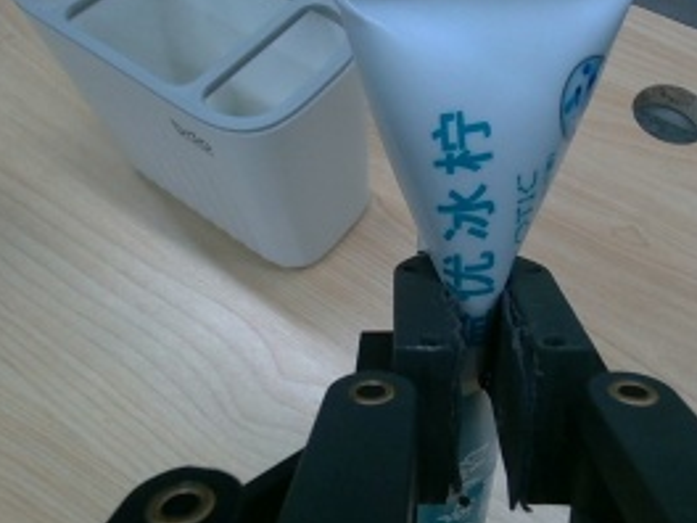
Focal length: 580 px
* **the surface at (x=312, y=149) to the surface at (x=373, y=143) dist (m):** 0.118
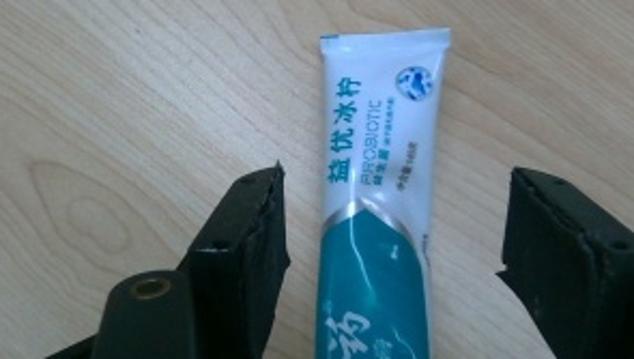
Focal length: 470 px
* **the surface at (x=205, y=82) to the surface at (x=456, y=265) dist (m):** 0.111
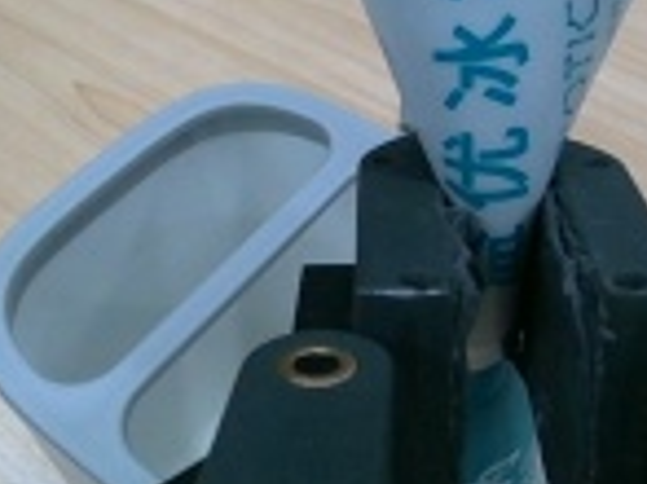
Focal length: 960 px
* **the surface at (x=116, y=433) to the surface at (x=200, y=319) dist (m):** 0.022
